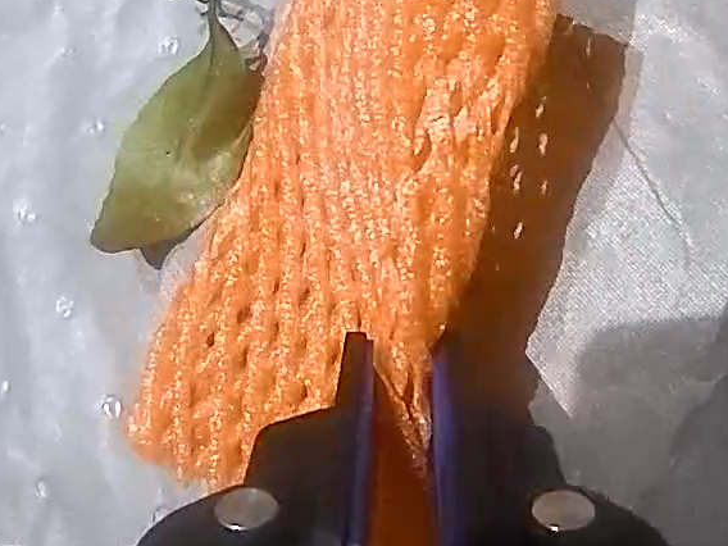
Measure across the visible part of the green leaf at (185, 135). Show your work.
Actual span ≈ 5.8 cm
Opposite edges: (147, 258), (222, 19)
Span in pixels = sqrt((222 - 147)^2 + (258 - 19)^2) = 250 px
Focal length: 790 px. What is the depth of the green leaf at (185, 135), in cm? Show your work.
Distance = focal length * actual span / span in pixels = 790 * 5.8 / 250 = 18.3 cm
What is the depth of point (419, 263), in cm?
11.5
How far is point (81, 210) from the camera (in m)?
0.183
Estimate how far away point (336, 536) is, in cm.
7.6
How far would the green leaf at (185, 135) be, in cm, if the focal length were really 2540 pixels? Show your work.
Distance = focal length * actual span / span in pixels = 2540 * 5.8 / 250 = 58.9 cm
